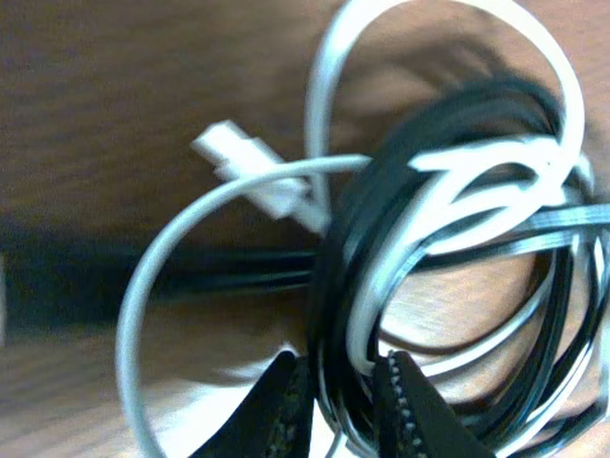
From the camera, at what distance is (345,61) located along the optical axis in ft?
0.31

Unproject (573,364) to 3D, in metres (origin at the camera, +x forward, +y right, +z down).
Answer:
(0.125, 0.087, 0.044)

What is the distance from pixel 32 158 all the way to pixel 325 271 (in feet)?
0.21

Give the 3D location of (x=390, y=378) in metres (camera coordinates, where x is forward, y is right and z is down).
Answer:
(0.082, 0.018, 0.030)

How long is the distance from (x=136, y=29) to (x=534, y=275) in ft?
0.40

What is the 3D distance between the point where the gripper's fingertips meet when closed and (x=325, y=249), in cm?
2.9

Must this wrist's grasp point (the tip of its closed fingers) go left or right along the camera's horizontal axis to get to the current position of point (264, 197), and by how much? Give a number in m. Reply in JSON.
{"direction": "left", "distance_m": 0.017}

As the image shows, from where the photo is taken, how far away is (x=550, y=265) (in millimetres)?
120

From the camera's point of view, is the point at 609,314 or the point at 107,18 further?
the point at 609,314

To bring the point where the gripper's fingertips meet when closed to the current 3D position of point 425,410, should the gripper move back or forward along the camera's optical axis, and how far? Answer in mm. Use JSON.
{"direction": "back", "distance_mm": 29}

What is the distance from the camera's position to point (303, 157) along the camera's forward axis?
9.7cm

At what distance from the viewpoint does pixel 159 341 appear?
0.10m

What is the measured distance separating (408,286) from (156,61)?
79 millimetres

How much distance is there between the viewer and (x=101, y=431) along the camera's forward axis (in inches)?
3.88

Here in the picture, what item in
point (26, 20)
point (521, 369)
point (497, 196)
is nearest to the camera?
point (26, 20)

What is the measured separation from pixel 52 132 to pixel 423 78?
0.08m

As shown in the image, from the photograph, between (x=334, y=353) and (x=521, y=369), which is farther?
(x=521, y=369)

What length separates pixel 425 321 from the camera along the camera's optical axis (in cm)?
11.2

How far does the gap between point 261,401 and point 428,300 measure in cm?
5.9

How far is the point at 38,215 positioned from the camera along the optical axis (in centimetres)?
8.7

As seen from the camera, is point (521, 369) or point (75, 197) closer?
point (75, 197)

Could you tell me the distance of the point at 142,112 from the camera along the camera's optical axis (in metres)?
0.09

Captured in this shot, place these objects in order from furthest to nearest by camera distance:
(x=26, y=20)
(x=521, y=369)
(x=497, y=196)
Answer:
1. (x=521, y=369)
2. (x=497, y=196)
3. (x=26, y=20)

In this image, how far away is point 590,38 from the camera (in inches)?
4.38

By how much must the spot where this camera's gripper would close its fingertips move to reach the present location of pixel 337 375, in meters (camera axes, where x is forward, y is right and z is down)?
(0.004, -0.001, 0.001)

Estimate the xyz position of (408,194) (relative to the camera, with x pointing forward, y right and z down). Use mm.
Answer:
(96, 25, -8)

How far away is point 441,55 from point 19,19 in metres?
0.09
